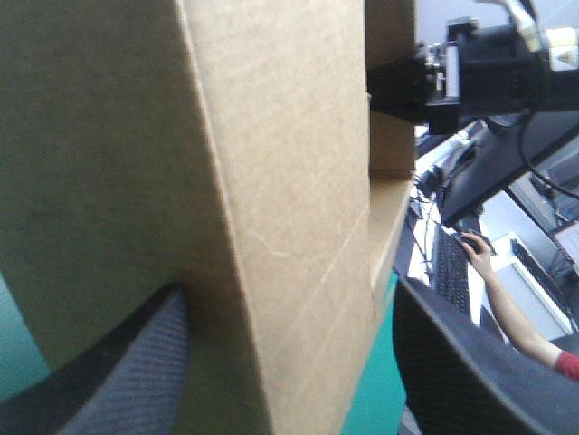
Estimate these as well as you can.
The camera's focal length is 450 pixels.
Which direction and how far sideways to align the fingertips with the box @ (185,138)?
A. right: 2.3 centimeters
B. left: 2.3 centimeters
B
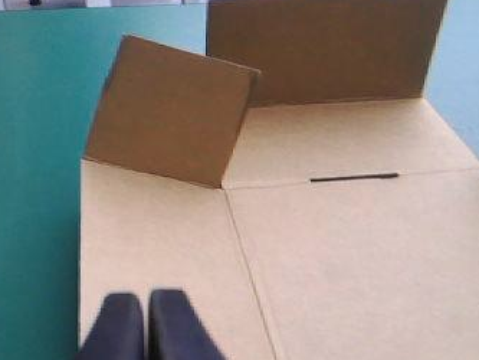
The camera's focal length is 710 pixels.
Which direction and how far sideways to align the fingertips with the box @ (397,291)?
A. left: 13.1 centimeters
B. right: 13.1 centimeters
B
